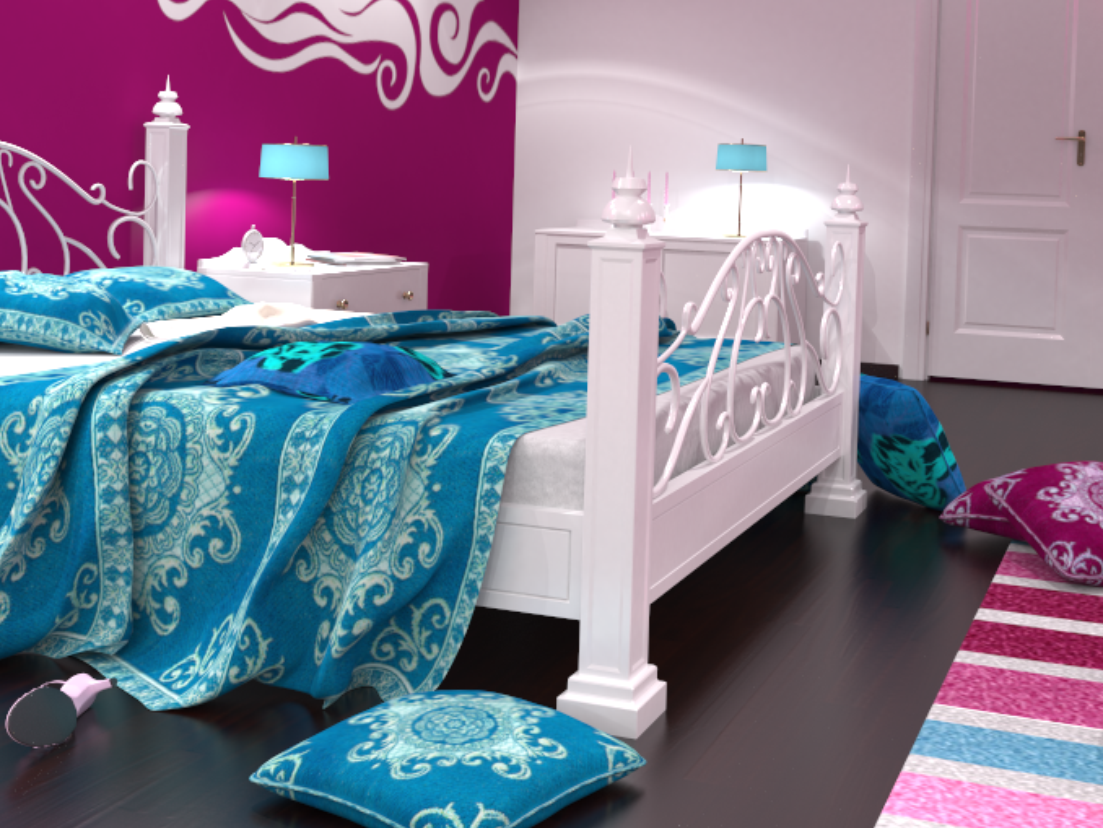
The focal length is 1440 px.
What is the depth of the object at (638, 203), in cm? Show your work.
Edges: (637, 177), (637, 236)
True size ~ 27.0 cm
Size in the image = 236 - 177 = 59 px
Distance = focal length * true size / size in the image = 1440 * 27.0 / 59 = 659.0 cm
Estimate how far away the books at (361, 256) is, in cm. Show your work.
Edges: (305, 256), (404, 261)
True size ~ 35.1 cm
Size in the image = sqrt((404 - 305)**2 + (261 - 256)**2) = 99 px
Distance = focal length * true size / size in the image = 1440 * 35.1 / 99 = 510.5 cm
